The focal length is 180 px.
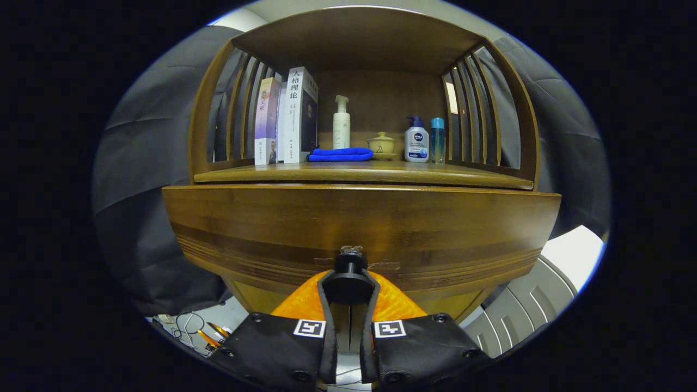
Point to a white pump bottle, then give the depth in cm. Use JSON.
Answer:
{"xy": [341, 124], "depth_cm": 38.5}

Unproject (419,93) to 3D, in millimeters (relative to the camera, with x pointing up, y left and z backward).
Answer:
(391, -204, -423)

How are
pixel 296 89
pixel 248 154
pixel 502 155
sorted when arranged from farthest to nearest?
pixel 248 154 → pixel 296 89 → pixel 502 155

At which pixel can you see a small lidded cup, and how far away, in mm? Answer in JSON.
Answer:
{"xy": [381, 145], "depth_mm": 405}

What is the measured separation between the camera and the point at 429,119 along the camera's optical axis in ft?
1.469

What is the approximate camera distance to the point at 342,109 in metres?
0.388

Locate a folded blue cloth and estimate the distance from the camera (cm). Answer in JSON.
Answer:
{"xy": [340, 154], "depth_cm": 35.6}

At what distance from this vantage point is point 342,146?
401mm

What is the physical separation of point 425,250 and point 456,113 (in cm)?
48.4

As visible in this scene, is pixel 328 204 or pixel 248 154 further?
pixel 248 154

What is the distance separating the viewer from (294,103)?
0.959 ft

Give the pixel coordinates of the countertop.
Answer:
[359,172]

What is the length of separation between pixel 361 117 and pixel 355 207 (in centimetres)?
44.6

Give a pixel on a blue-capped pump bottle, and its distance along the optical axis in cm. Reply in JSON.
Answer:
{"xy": [416, 141], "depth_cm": 39.3}

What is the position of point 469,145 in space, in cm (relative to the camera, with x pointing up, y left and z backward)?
(16.4, -28.3, -34.8)

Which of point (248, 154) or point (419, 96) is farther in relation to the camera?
point (419, 96)

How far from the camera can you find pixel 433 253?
13.9cm

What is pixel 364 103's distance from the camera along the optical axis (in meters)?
0.453

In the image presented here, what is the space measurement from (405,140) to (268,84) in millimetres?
362

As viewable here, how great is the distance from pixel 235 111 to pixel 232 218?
295 mm

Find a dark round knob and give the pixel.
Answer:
(349, 262)

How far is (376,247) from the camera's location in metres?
0.140

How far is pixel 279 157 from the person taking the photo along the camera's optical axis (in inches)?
14.50
